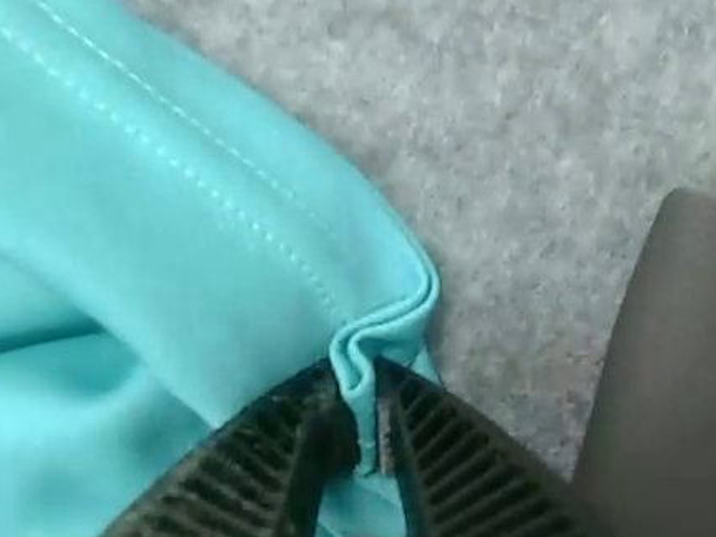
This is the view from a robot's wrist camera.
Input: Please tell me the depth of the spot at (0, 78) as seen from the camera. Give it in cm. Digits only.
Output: 11
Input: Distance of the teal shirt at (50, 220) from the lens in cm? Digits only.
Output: 11
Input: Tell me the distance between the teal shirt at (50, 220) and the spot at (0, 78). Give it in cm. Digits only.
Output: 2
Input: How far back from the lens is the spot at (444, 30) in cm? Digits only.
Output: 11
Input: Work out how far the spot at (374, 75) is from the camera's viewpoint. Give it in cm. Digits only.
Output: 12
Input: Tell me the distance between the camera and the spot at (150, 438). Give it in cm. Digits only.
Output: 12
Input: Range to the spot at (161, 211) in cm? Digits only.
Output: 11
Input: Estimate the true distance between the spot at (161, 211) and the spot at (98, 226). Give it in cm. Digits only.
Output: 1
